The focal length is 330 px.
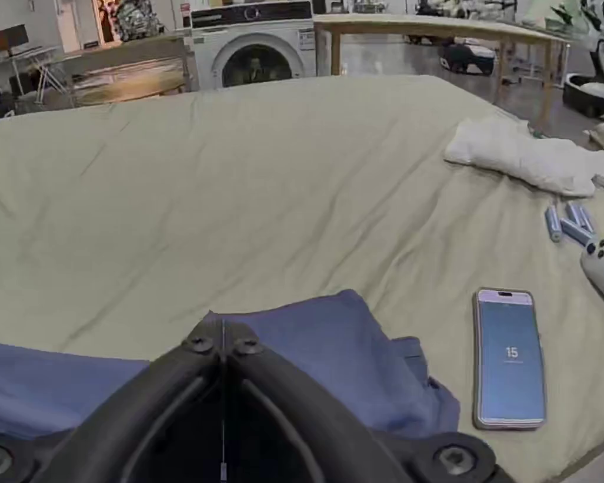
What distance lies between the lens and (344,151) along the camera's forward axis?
61.4 centimetres

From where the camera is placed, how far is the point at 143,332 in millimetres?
317

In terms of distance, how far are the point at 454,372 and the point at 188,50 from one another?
172.7 cm

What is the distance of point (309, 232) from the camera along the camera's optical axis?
0.44 meters

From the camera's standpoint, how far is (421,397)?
247 millimetres

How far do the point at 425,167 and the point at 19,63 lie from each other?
20.526 ft

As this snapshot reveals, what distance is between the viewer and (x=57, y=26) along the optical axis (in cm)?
395.1

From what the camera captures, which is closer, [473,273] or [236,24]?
[473,273]

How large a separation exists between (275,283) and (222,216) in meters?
0.15

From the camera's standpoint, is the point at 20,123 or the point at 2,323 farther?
the point at 20,123

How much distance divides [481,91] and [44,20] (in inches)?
278.68

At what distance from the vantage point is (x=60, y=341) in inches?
11.45

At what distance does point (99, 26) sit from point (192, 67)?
567.6 centimetres

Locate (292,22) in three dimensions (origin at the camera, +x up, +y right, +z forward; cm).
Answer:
(101.5, -0.3, 134.6)

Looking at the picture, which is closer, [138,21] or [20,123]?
[20,123]

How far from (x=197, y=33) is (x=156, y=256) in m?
1.38

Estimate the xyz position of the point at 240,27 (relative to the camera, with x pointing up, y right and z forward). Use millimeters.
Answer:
(995, -249, 1322)

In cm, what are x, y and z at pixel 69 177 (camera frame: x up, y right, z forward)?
(11.4, -46.1, 54.5)

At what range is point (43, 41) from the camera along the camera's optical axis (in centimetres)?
402.8

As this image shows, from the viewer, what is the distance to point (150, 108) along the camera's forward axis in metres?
0.88

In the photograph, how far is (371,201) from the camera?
48.9cm

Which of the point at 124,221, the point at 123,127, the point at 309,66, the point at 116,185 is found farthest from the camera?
the point at 309,66

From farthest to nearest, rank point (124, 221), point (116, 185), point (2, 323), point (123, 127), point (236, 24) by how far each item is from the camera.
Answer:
point (236, 24)
point (123, 127)
point (116, 185)
point (124, 221)
point (2, 323)
